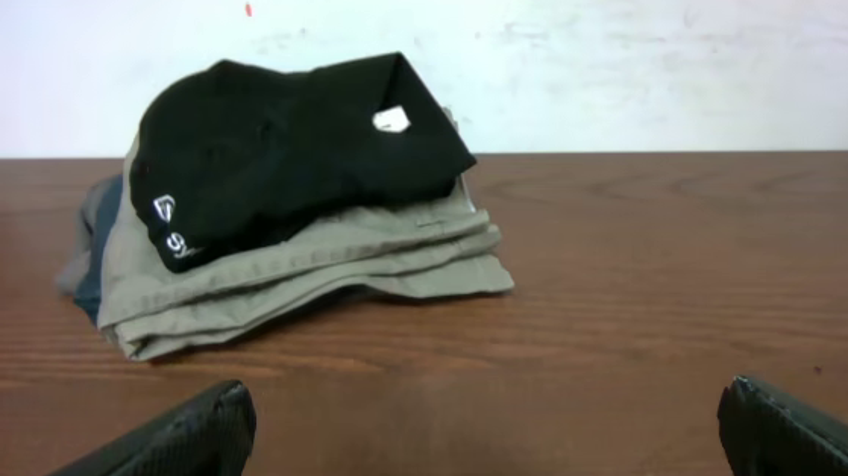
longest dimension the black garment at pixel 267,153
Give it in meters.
about 0.228 meters
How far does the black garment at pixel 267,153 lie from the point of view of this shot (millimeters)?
about 333 millimeters
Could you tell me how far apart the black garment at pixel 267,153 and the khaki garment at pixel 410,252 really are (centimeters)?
about 11.8 centimeters
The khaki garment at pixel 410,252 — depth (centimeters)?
about 35.6 centimeters
